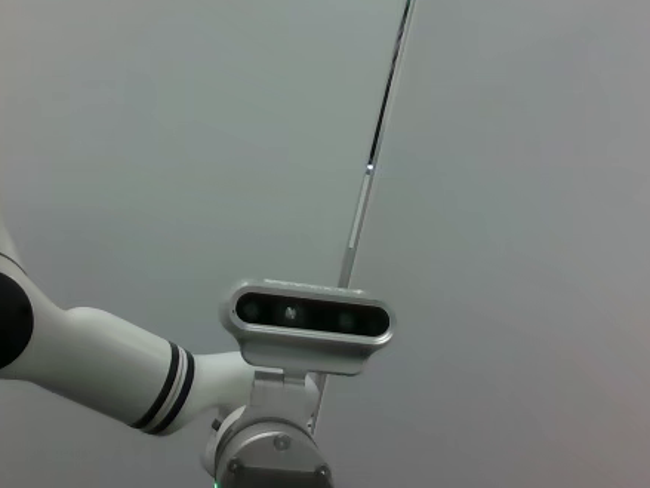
Depth estimate for pixel (431,175), please. I need it in inches.
around 30.8 inches
Is pixel (535,386) nearer the camera than pixel (96,341) is? Reply YES or NO.
NO
What depth does the camera see pixel (245,242) at in inches?
around 30.5 inches
Can you tell how far pixel (430,160) is from the camera in inches?
around 30.8 inches
